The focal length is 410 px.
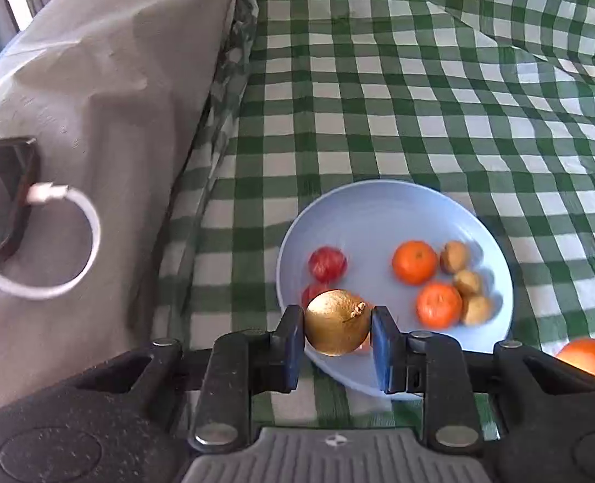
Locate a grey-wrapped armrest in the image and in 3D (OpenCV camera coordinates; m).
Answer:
(93, 81), at (-0.150, -0.111, 0.252)

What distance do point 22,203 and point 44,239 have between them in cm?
2.2

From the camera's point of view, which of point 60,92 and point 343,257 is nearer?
point 60,92

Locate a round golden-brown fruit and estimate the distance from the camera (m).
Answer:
(337,321), 0.133 m

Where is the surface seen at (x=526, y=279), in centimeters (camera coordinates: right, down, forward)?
(21.0, 3.8, 33.7)

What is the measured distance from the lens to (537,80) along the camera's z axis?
0.484 metres

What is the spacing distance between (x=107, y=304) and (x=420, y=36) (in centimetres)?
52.6

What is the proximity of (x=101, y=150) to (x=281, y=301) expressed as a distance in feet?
0.543

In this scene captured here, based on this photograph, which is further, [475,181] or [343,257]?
[475,181]

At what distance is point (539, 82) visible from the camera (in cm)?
48.4

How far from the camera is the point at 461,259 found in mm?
329

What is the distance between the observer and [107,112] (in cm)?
25.4

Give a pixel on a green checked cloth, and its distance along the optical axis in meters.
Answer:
(516, 124), 0.441 meters

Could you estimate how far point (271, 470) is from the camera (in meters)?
0.054

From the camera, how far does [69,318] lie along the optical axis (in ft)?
0.624

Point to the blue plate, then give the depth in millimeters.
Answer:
[379, 212], 363 millimeters

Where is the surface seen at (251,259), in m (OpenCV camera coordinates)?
(-0.039, 0.016, 0.348)

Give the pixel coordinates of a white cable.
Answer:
[98,231]

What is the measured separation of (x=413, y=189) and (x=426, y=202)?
0.017m

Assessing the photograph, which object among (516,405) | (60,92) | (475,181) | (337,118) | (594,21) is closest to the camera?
(516,405)

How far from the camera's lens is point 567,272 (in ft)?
1.116

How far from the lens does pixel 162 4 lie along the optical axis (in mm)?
313
